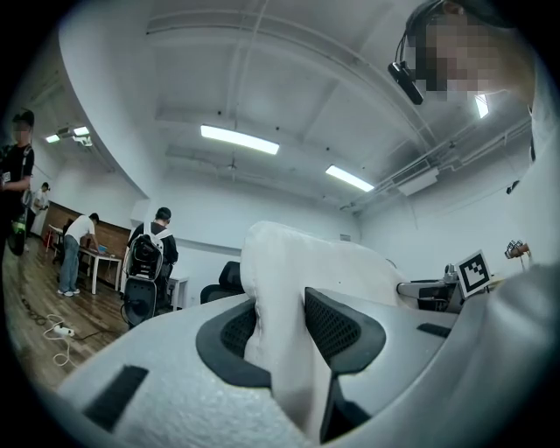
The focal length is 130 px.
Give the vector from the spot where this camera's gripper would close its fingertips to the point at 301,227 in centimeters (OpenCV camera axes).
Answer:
(41.8, 3.8, 315.7)

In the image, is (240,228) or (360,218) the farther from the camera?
(360,218)

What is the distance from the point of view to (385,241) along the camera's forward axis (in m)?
3.07

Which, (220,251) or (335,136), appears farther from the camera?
(220,251)

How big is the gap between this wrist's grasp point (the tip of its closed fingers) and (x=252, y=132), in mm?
2584

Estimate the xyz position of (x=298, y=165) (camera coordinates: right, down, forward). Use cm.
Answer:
(32.0, -129.4, 277.2)

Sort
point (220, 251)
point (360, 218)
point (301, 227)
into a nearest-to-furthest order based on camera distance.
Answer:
1. point (220, 251)
2. point (301, 227)
3. point (360, 218)

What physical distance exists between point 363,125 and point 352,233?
2941mm

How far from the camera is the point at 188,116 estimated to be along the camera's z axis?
5.318 feet

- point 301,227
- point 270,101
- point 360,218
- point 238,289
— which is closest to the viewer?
point 238,289

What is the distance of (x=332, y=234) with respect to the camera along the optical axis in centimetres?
353.7

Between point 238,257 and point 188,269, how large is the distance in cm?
104.3

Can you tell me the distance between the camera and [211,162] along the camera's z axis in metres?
2.48

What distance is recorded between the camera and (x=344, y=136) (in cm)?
208.5

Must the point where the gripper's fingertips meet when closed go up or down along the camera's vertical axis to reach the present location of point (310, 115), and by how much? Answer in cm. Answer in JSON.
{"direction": "up", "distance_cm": 185.9}

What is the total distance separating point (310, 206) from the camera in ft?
11.61

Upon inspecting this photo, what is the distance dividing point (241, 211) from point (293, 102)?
2302 mm

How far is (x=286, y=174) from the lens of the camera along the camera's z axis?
3.04 metres

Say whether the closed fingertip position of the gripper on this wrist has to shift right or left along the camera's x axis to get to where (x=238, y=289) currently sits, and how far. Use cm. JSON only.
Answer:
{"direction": "left", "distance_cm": 26.6}

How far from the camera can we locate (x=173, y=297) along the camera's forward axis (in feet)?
5.28

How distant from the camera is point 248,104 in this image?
65.02 inches

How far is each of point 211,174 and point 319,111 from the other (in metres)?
2.64

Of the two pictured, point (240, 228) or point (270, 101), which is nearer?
point (270, 101)

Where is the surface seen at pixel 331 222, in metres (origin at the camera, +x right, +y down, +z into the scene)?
(1.329, -0.045, 3.635)

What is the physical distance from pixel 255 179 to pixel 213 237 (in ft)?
5.27

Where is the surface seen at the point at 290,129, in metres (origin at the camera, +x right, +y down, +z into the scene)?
(0.104, -1.713, 2.101)

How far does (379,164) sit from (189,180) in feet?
14.41
